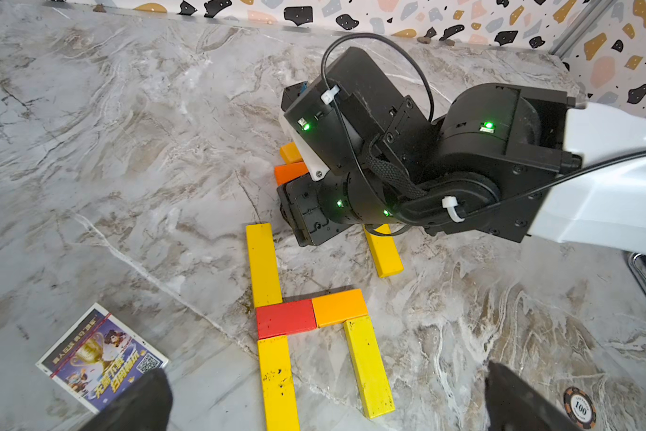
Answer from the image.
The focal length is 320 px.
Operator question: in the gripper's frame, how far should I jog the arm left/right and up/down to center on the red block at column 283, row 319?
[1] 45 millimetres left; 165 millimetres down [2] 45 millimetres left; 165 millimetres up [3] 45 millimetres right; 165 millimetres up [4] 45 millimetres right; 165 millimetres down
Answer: 1
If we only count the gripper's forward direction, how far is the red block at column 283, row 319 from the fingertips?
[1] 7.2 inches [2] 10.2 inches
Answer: 1
